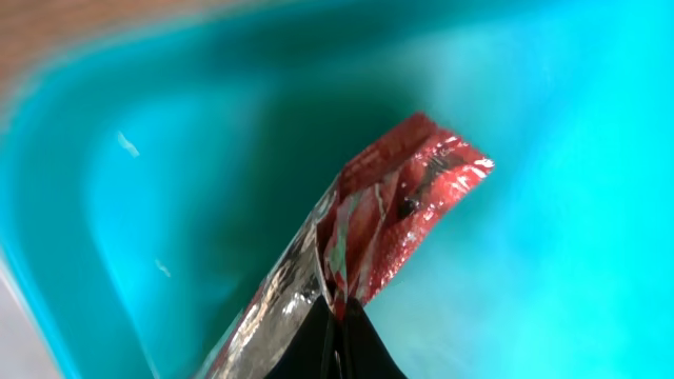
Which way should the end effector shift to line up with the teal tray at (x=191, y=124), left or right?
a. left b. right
a.
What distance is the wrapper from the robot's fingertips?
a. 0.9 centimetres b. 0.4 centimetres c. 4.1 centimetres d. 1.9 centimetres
c.
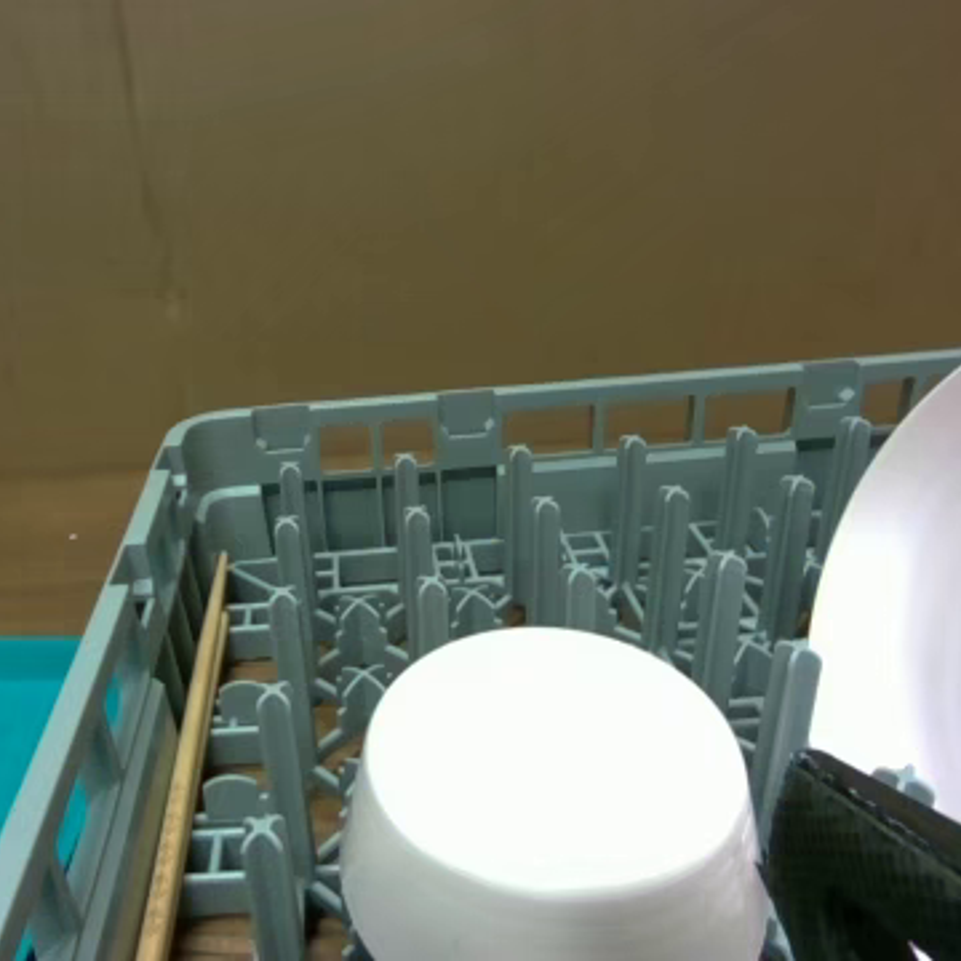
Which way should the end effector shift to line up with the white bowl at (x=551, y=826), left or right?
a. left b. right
b.
